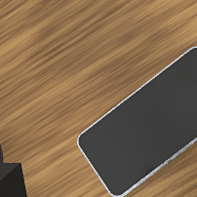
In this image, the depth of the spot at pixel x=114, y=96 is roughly 27.2 centimeters.
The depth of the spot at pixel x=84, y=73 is 29.0 centimeters.
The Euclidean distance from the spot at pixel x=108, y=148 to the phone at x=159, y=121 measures 5.3 centimeters.
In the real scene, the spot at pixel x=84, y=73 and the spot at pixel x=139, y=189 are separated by 12.9 centimeters, point to point.
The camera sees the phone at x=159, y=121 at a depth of 24.0 centimeters.
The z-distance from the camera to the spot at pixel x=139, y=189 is 23.9 centimeters.
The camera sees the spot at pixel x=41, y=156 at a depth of 28.4 centimeters.
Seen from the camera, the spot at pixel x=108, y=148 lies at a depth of 25.2 centimeters.
